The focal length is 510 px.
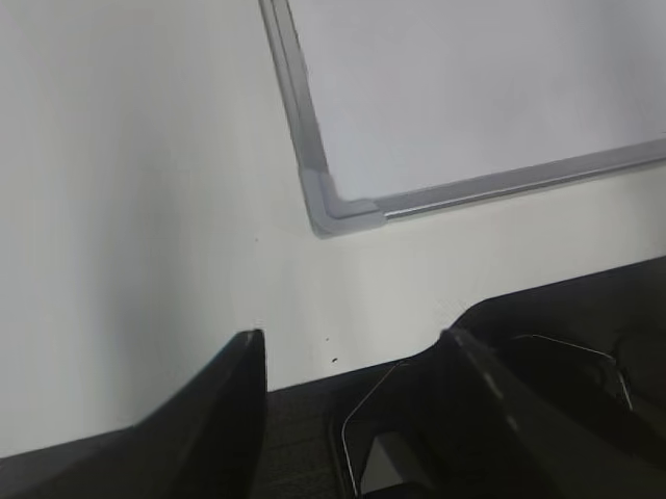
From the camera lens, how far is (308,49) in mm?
361

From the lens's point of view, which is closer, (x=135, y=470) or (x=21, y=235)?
(x=135, y=470)

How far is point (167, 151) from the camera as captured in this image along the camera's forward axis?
0.351 meters

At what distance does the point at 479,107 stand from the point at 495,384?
28.9cm

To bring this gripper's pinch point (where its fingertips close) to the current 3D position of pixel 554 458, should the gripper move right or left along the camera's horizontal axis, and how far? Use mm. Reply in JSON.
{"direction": "right", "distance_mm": 27}

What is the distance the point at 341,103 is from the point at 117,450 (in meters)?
0.305

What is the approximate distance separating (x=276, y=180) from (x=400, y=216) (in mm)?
87

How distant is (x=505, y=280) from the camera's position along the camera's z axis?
13.05 inches

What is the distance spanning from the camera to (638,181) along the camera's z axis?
344mm

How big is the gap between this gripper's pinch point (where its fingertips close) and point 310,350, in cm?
20.7

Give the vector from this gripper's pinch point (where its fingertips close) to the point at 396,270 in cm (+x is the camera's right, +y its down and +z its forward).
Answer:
(3.9, -1.0, 21.3)

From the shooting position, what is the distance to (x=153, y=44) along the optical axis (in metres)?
0.369

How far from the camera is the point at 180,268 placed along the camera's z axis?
0.335 m

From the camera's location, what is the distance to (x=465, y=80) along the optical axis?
352 mm

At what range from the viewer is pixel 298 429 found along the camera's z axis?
864 mm

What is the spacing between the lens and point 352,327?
0.325m

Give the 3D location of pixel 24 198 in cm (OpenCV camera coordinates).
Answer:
(-20.7, -2.3, 34.7)

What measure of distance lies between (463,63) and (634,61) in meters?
0.116

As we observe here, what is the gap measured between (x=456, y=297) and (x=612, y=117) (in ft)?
0.531

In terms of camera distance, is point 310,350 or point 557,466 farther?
point 310,350

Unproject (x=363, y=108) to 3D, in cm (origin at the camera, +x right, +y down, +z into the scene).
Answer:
(2.1, -8.5, 34.9)

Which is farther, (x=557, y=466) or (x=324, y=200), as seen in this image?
(x=324, y=200)

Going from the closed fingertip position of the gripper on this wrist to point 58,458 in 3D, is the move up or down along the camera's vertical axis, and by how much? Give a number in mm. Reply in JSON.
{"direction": "down", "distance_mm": 103}

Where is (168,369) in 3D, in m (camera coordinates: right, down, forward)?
(-0.103, 0.086, 0.322)

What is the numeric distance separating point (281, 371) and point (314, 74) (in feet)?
0.661
